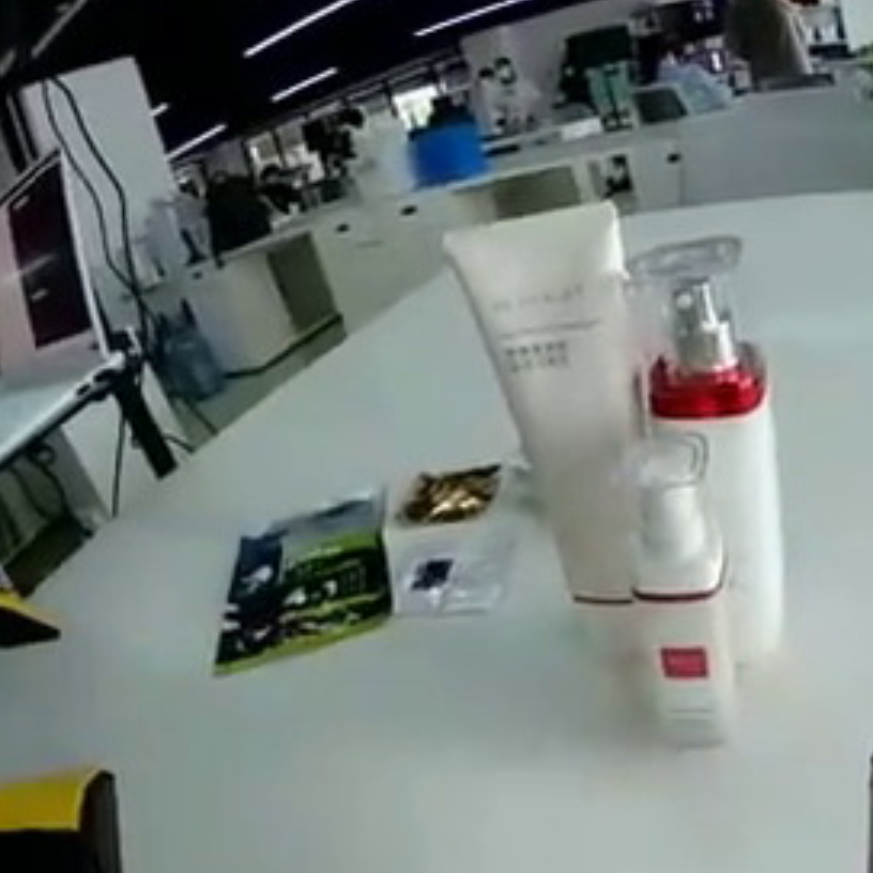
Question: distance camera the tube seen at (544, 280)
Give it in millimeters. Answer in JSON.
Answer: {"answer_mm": 214}

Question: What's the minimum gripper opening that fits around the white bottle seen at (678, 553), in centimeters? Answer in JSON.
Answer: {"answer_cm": 2.7}

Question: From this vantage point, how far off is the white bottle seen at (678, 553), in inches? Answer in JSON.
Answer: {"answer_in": 7.4}

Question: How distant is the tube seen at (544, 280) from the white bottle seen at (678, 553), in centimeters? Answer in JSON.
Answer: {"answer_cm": 9.7}

